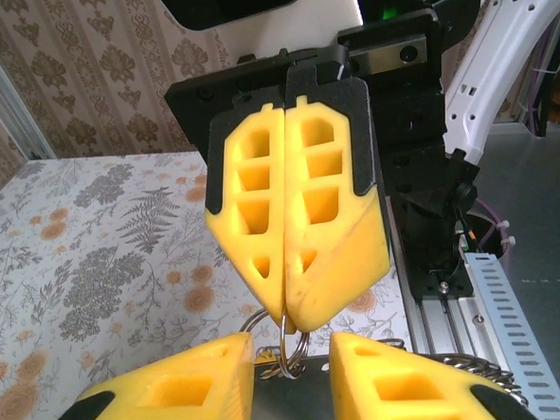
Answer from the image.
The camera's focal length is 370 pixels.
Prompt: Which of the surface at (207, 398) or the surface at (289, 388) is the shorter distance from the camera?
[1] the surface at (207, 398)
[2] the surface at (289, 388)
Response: [1]

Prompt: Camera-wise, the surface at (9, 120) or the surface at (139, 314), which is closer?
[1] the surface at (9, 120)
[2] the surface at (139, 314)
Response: [2]

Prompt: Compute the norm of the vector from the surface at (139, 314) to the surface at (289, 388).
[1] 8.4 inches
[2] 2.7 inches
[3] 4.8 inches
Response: [1]

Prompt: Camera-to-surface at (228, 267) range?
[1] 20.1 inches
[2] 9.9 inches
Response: [1]

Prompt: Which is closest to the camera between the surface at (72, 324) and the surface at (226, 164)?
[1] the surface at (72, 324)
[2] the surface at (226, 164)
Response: [2]

